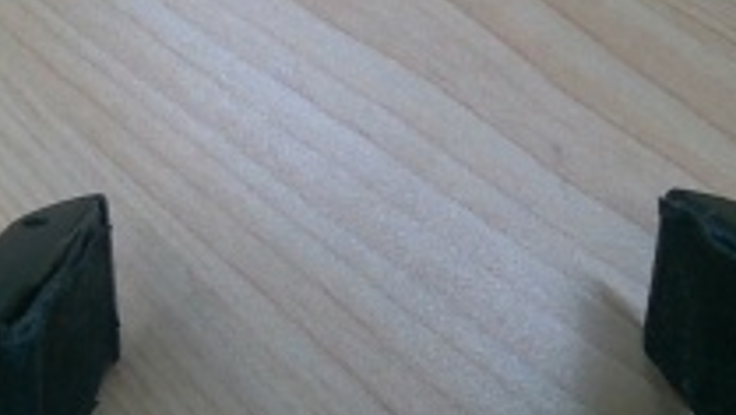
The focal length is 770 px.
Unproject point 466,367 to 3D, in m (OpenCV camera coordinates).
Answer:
(0.013, 0.022, 0.106)

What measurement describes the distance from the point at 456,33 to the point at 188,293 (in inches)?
2.51

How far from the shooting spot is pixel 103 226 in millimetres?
86

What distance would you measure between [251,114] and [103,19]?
3.3 centimetres

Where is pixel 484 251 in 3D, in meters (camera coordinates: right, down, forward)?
(0.017, 0.006, 0.114)

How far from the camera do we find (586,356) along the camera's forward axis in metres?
0.108

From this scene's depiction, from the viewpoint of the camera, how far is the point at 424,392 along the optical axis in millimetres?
104

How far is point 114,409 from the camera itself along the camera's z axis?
0.100 m

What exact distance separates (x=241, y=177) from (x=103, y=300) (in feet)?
0.122

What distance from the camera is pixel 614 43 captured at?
13.4 centimetres

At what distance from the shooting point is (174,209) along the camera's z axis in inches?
4.48

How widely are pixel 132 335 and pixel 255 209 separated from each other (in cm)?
2.6

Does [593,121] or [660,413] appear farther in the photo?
[593,121]

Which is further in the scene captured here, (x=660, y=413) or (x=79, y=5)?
(x=79, y=5)

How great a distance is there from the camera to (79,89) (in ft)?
0.402

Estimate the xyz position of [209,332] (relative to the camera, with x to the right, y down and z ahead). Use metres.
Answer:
(-0.022, 0.017, 0.106)

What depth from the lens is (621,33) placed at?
13.5 cm

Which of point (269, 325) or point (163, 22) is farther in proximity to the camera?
point (163, 22)

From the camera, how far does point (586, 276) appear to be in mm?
113

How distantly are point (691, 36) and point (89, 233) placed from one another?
0.107 meters

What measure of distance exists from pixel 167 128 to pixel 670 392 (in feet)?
0.272
